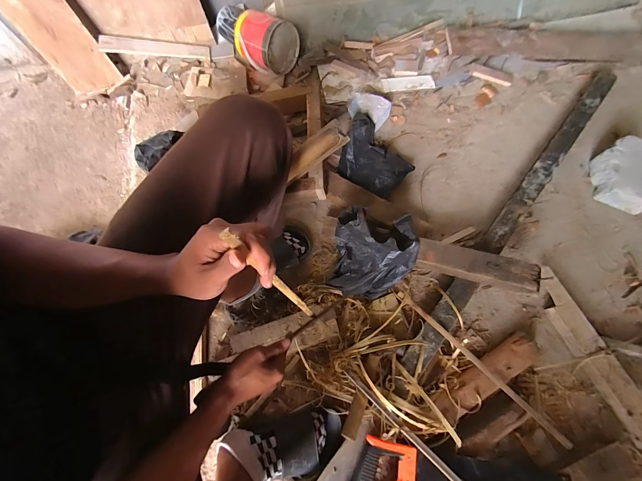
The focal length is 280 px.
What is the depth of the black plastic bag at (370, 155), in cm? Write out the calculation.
Opposite edges: (353, 117), (413, 170)
Physical size ≈ 23.9 cm
Size in pixels = √((413 − 353)² + (170 − 117)²) = 80 px
Depth = focal length × physical size ÷ size in pixels = 280 × 23.9 ÷ 80 = 83.7 cm
